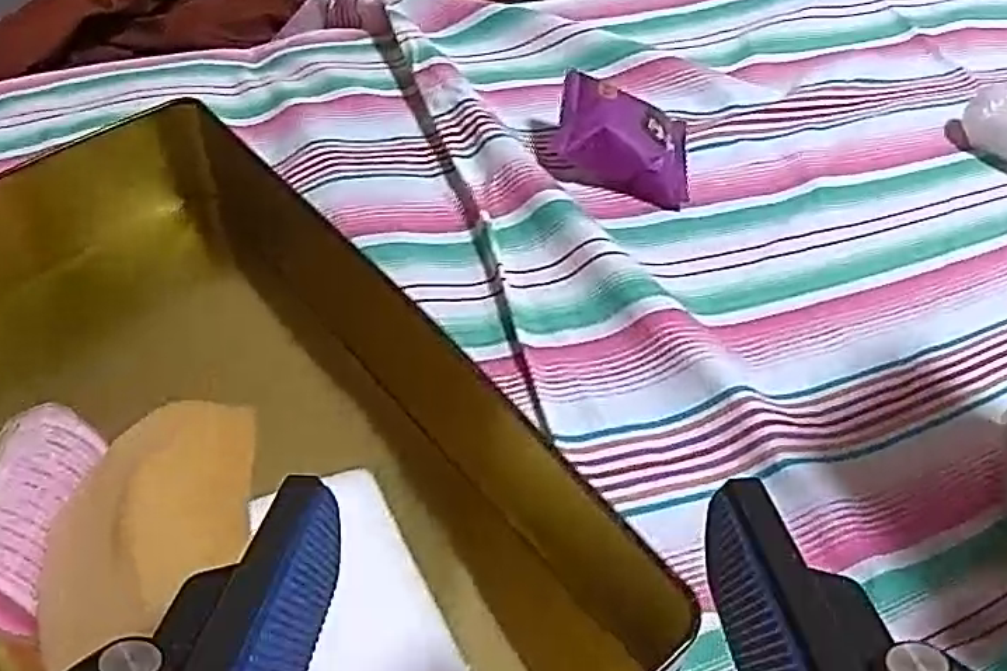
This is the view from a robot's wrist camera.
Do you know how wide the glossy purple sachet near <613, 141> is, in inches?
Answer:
1.6 in
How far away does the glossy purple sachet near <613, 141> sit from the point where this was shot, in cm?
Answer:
36.2 cm
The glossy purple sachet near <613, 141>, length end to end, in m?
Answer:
0.060 m
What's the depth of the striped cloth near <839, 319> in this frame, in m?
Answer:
0.325 m
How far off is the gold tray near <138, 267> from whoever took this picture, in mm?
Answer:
327 mm
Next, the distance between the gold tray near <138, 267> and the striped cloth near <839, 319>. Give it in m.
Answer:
0.282 m
